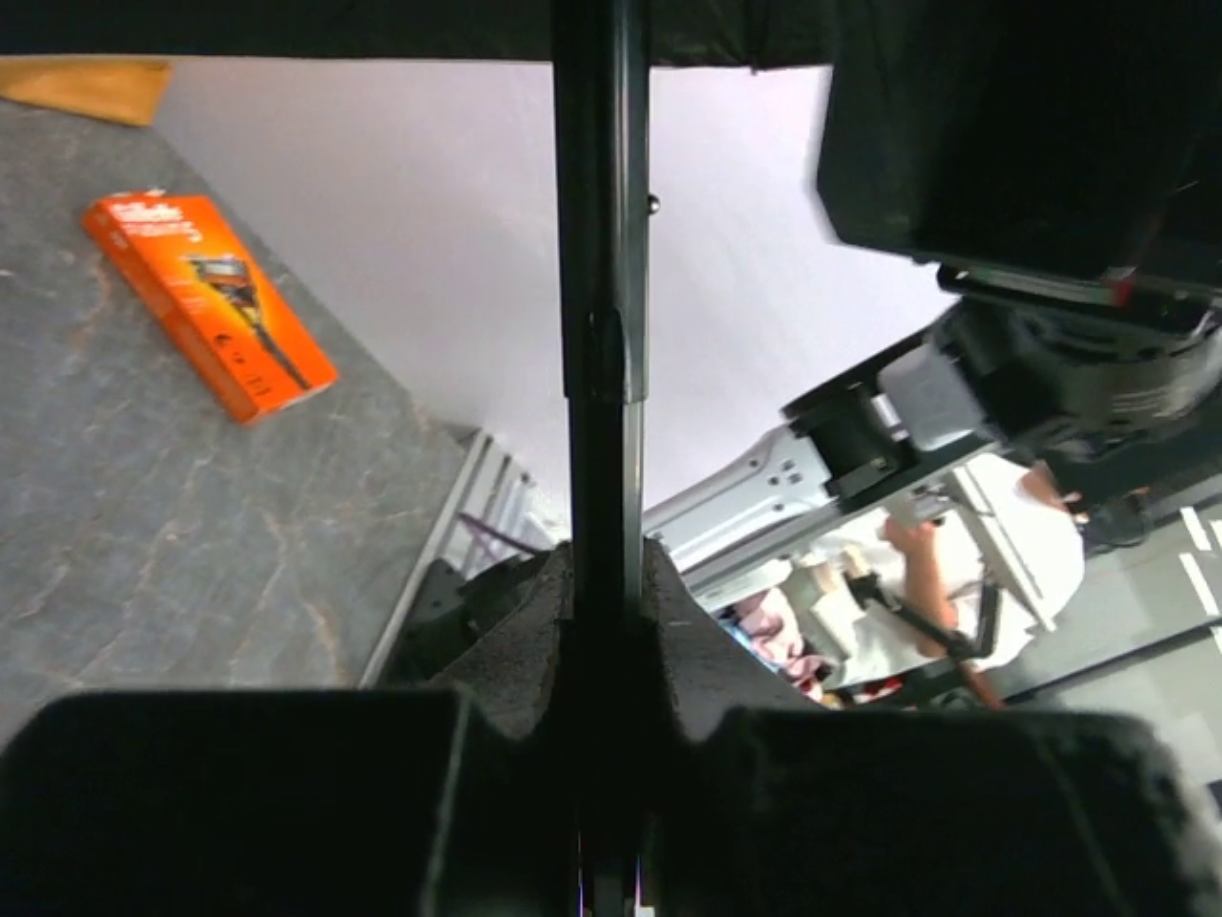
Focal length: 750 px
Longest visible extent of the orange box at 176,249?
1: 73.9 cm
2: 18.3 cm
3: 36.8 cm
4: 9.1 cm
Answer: 2
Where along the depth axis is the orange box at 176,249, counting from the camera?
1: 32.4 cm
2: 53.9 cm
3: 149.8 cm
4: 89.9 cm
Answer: 2
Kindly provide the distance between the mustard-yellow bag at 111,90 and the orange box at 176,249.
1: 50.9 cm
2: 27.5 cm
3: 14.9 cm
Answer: 3
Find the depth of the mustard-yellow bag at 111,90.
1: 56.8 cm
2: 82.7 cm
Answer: 1
